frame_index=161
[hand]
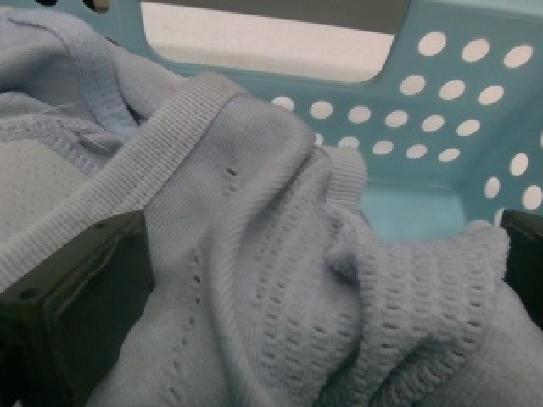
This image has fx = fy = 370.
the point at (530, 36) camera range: 0.111 m.
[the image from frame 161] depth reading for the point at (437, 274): 0.058 m.
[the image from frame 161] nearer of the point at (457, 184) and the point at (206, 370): The point at (206, 370).
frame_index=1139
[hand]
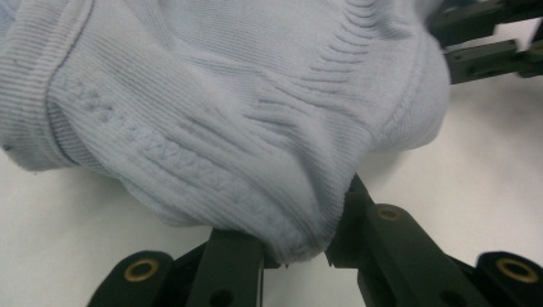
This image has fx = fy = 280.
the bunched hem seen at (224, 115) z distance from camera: 0.073 m.
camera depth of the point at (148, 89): 0.071 m.
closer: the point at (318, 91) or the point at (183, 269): The point at (183, 269).
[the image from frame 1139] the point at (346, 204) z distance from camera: 0.075 m.
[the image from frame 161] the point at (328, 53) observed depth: 0.221 m.
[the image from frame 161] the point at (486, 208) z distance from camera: 0.149 m.
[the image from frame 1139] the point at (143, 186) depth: 0.067 m.
